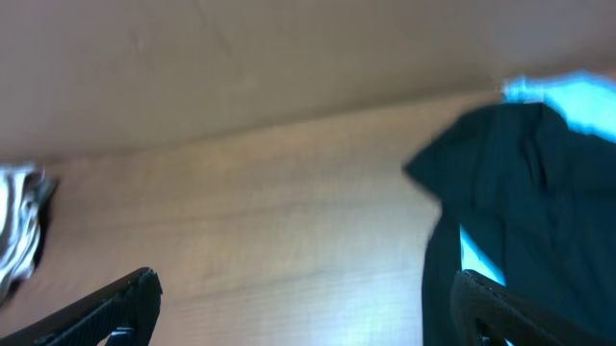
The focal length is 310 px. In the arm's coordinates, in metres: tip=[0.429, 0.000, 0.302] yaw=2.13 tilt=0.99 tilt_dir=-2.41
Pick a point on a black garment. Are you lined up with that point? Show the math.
Black garment: pixel (518, 173)
Going straight down, the gripper lands at: (372, 338)
Gap right in the picture ≈ 0.192 m
Gap up in the picture ≈ 0.173 m
Picture right, in the arm's axes = (cos(yaw), sin(yaw)) = (cos(2.13), sin(2.13)) = (-0.531, 0.848)
Picture up, in the arm's axes = (-sin(yaw), cos(yaw)) = (-0.848, -0.531)
Move = gap right × picture right + gap up × picture up = 0.192 × (-0.531, 0.848) + 0.173 × (-0.848, -0.531) = (-0.249, 0.071) m
Goal = tip + move = (0.429, 0.000) + (-0.249, 0.071) = (0.180, 0.071) m
Length of the move = √((-0.249)² + 0.071²) = 0.259 m
Lined up (within 0.02 m)? 0.259 ≥ 0.02, so no
